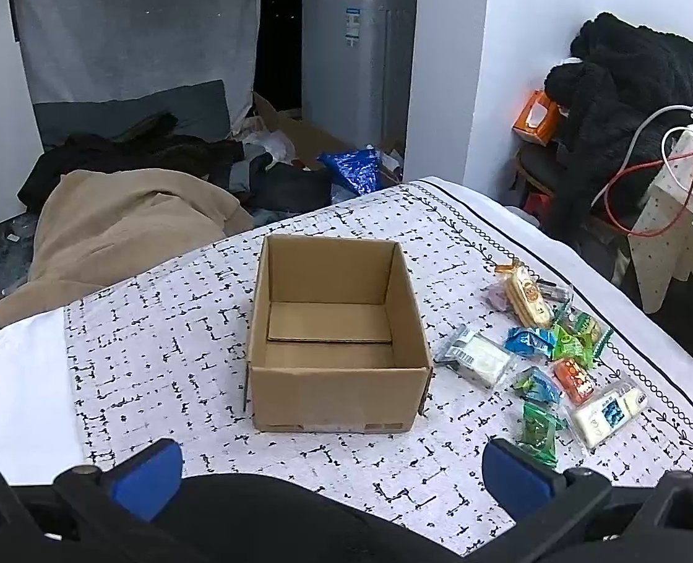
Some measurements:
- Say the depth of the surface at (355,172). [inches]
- 54.8 inches
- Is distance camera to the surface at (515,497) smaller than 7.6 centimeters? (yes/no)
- no
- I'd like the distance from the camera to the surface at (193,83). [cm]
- 183.9 centimeters
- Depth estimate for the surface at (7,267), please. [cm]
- 135.2 centimeters
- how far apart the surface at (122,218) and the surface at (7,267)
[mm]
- 914 millimeters
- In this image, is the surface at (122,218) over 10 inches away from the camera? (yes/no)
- yes
